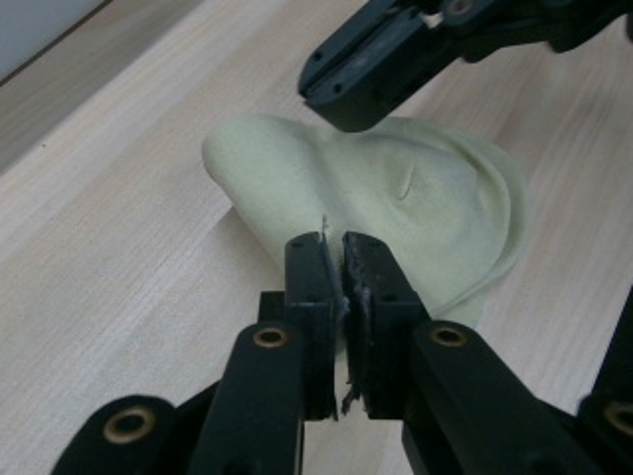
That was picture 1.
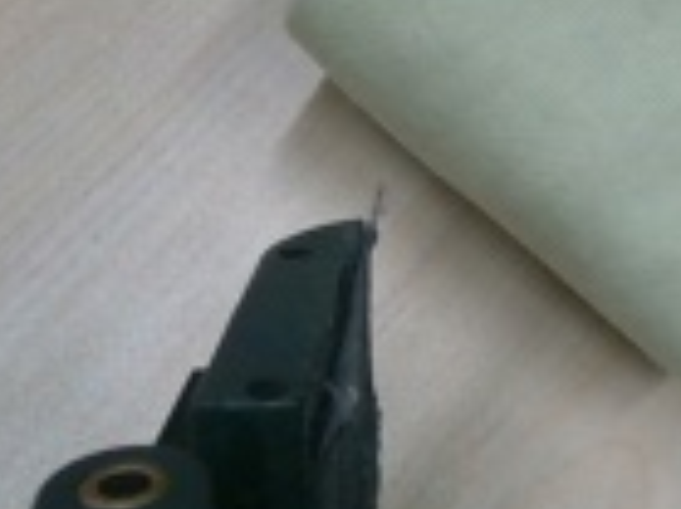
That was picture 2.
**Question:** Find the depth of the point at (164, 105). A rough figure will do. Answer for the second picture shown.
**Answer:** Around 17 cm

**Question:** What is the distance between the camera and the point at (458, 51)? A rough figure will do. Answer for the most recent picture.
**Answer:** Around 15 cm

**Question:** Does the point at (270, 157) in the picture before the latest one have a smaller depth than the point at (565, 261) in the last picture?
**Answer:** Yes

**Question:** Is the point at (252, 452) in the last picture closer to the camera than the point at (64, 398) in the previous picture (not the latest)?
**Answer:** Yes

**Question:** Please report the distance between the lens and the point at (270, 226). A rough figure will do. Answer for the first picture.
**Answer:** Around 11 cm

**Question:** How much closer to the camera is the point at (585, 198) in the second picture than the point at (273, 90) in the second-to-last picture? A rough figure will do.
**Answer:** 4 cm

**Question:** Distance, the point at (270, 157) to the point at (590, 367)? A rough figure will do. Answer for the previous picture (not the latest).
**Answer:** Around 14 cm

